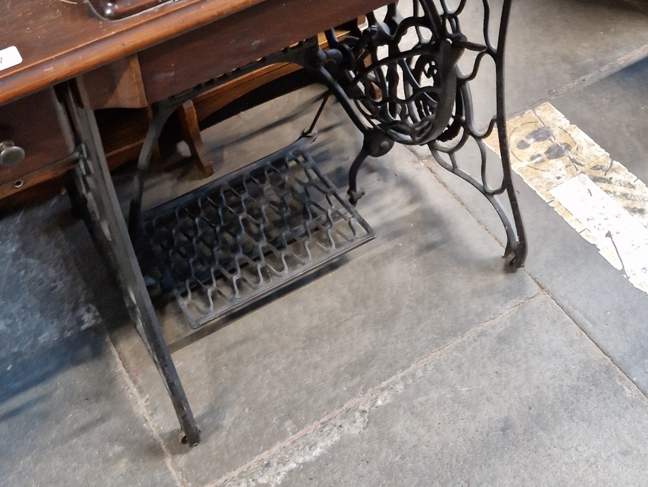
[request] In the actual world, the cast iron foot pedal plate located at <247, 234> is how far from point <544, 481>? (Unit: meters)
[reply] 0.554 m
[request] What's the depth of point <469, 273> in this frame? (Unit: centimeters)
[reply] 163.8 cm
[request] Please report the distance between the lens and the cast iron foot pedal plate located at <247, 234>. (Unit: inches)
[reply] 66.2 in
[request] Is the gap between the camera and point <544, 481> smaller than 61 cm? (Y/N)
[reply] N
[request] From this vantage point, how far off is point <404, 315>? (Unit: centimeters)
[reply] 159.7 cm
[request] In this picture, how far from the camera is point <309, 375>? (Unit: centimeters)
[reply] 154.3 cm
